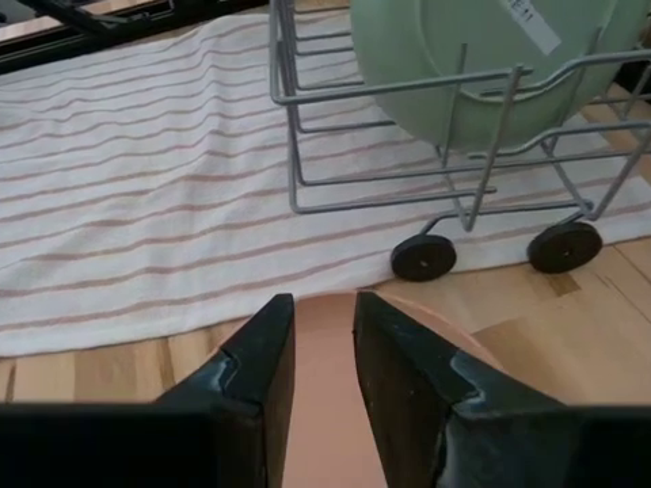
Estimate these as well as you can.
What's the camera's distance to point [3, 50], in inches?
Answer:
24.6 in
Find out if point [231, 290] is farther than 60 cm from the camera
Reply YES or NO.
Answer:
NO
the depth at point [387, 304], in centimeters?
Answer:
9.9 cm
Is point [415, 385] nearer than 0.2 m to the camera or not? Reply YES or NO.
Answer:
YES
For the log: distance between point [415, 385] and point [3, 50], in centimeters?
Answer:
81.0 cm
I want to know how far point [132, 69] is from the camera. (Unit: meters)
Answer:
0.562 m
